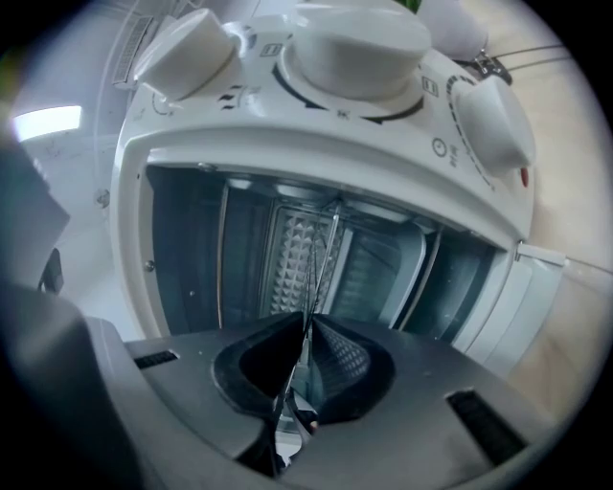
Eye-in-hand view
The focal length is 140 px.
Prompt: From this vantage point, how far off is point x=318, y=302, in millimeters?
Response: Approximately 330 mm.

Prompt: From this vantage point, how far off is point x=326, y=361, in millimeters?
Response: Approximately 82 mm.

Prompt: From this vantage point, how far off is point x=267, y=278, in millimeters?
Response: Approximately 331 mm.

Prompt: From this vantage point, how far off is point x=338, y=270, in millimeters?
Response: Approximately 294 mm.

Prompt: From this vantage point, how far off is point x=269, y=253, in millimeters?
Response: Approximately 316 mm.

